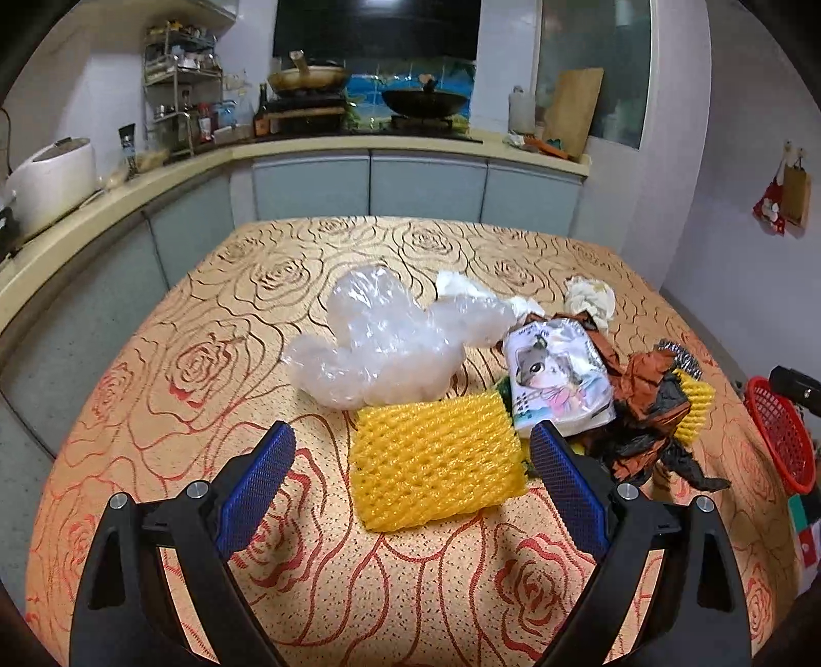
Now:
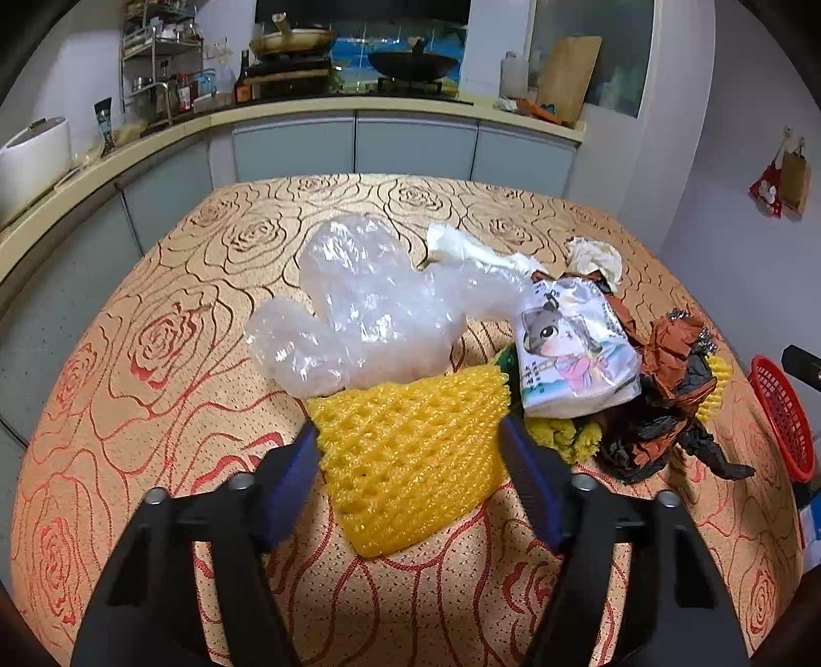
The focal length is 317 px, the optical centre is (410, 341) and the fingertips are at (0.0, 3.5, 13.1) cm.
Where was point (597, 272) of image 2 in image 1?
[584, 312]
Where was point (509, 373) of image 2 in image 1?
[504, 401]
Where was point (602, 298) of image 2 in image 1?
[585, 337]
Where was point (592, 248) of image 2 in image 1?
[586, 287]
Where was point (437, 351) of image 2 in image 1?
[442, 379]
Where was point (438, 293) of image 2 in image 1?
[443, 329]
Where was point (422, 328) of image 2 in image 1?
[429, 358]
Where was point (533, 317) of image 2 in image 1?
[524, 355]
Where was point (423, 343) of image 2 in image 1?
[429, 371]
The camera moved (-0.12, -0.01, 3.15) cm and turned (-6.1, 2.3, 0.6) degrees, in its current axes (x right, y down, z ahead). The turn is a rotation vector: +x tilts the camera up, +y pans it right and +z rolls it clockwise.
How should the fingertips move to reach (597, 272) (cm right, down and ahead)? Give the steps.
In image 1: (584, 312)
Lens distortion: too large to triangulate
Depth by eye ≈ 17.0 cm
Right of the camera ≈ 11.7 cm
Down from the camera ≈ -4.3 cm
Offset = (right, down, depth) - fingertips = (11.7, -4.3, 17.0) - (0.0, 3.5, 13.1) = (11.7, -7.8, 3.9) cm
Between the fingers? no
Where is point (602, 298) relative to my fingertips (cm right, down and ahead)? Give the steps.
In image 1: (585, 337)
Lens distortion: too large to triangulate
Depth by eye ≈ 14.5 cm
Right of the camera ≈ 10.2 cm
Down from the camera ≈ -2.2 cm
Offset = (right, down, depth) - fingertips = (10.2, -2.2, 14.5) - (0.0, 3.5, 13.1) = (10.2, -5.7, 1.4) cm
Between the fingers? no
